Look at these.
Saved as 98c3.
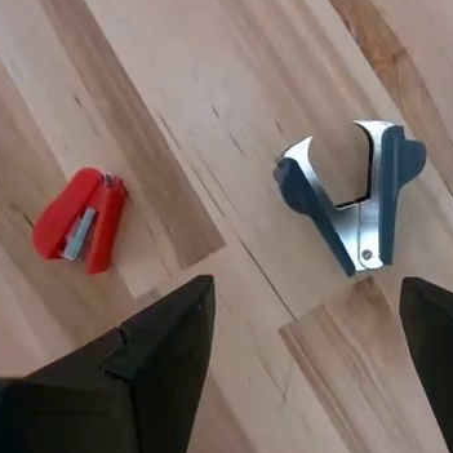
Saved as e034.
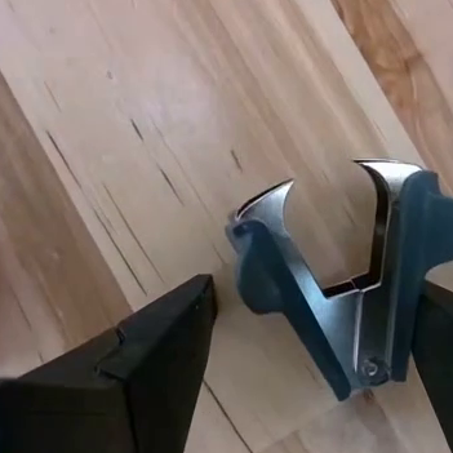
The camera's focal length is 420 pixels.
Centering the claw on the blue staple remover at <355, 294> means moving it nine millimetres to the right and nine millimetres up.
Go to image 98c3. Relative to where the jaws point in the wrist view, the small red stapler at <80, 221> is four millimetres up.
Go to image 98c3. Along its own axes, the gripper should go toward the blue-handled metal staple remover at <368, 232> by twenty-five millimetres to the right and one millimetre up.
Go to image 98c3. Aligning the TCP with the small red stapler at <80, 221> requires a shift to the left.
